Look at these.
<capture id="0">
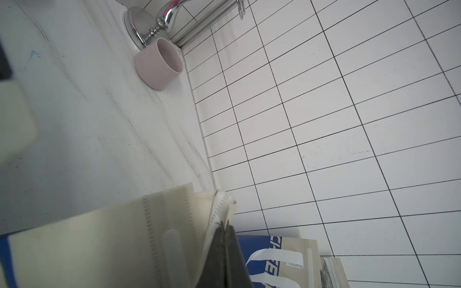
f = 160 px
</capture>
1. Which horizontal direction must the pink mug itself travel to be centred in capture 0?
Right
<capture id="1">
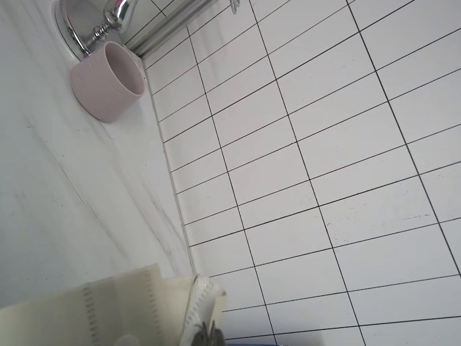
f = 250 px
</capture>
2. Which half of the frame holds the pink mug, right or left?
Left
